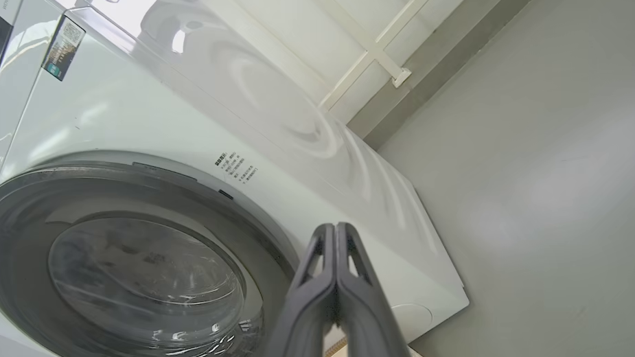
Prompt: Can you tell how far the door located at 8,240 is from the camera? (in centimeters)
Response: 42.5

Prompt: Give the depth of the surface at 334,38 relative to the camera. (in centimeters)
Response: 120.5

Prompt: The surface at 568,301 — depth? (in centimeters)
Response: 47.1

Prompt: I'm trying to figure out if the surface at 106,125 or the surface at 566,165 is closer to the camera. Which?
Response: surface at 106,125

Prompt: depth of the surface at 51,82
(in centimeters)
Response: 36.2

